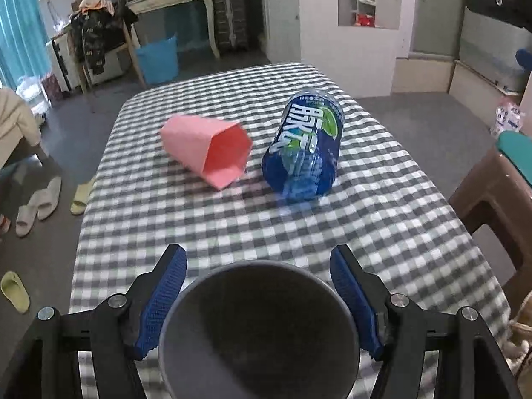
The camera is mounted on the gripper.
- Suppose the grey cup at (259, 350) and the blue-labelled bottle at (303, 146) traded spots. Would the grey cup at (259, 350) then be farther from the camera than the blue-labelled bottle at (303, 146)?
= yes
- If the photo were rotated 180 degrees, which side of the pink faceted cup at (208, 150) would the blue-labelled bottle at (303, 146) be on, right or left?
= left
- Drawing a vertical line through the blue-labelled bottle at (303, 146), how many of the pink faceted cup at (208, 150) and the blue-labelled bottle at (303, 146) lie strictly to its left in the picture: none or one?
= one
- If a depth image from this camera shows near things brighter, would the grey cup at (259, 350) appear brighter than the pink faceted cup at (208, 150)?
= yes
